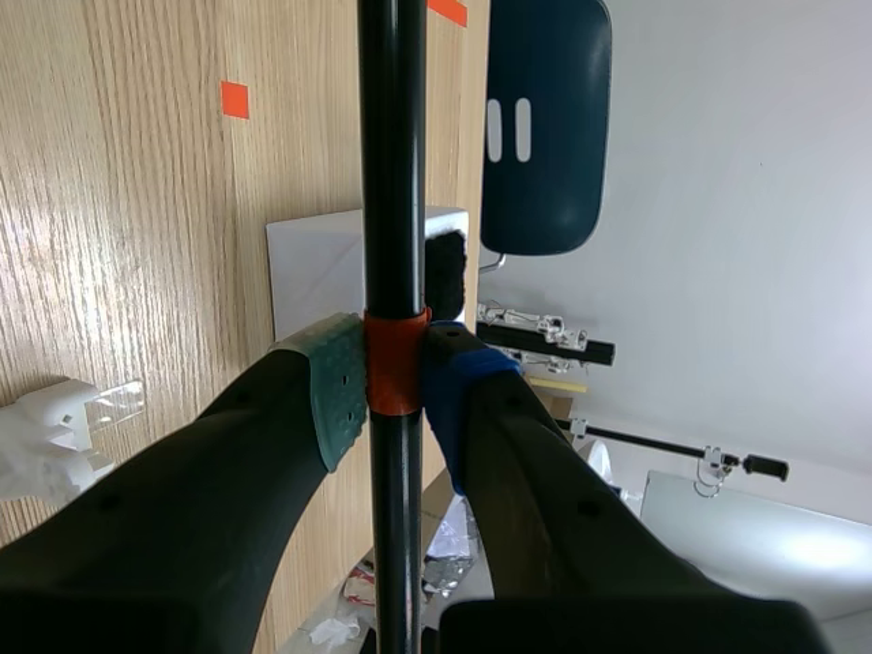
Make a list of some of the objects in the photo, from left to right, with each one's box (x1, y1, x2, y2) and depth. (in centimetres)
- white plastic part: [0, 380, 114, 507]; 23.2 cm
- orange tape square: [221, 80, 249, 120]; 31.3 cm
- black metal rod: [358, 0, 426, 319]; 9.6 cm
- black metal rod: [371, 411, 421, 654]; 12.3 cm
- clear plastic bag: [422, 496, 480, 598]; 213.5 cm
- black metal rod: [476, 322, 616, 367]; 185.6 cm
- dark blue plastic chair: [481, 0, 612, 255]; 87.2 cm
- white plastic part: [570, 417, 587, 452]; 121.3 cm

